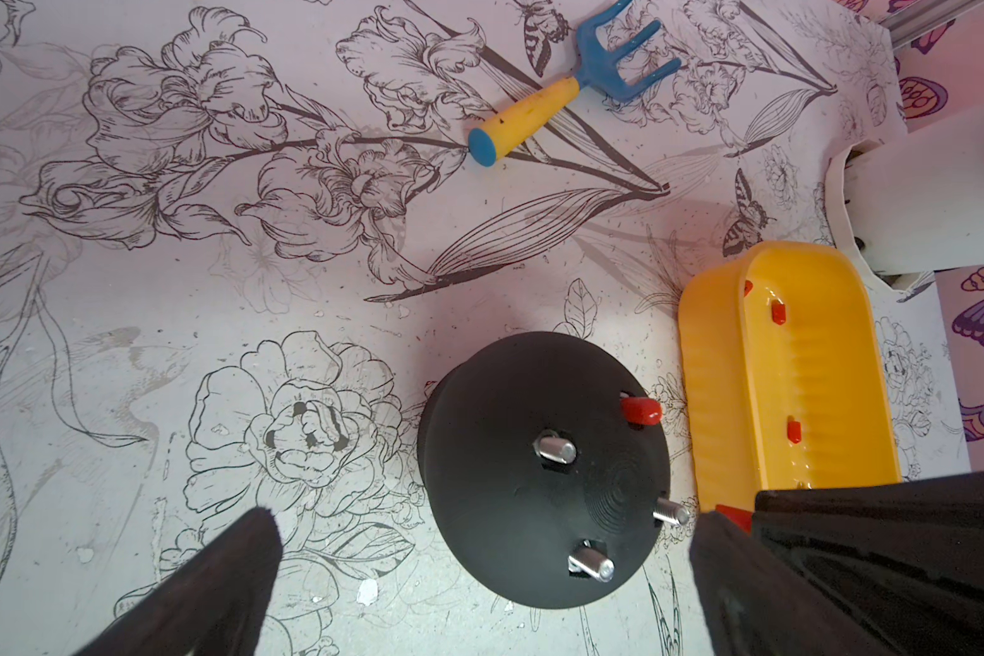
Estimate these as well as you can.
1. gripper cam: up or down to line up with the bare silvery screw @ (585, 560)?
Down
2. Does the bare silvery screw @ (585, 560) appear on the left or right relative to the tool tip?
Right
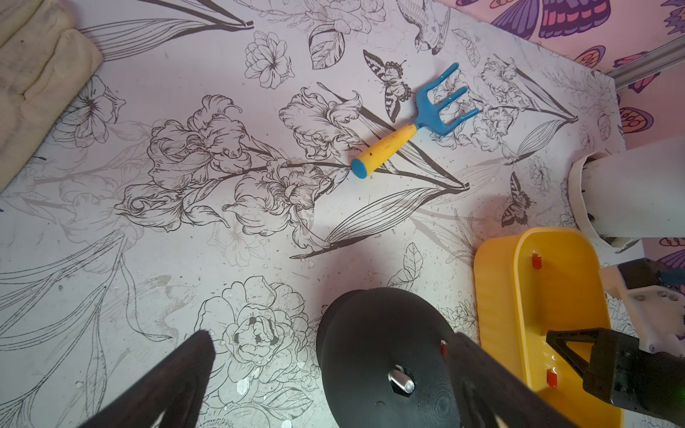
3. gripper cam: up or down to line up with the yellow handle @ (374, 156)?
Up
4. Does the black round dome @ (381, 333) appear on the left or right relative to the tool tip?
Right
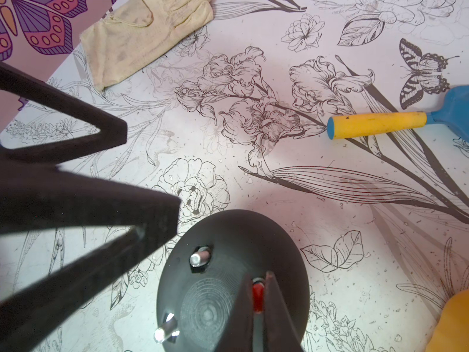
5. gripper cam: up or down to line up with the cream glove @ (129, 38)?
Up
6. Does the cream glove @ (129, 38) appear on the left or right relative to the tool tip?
Left
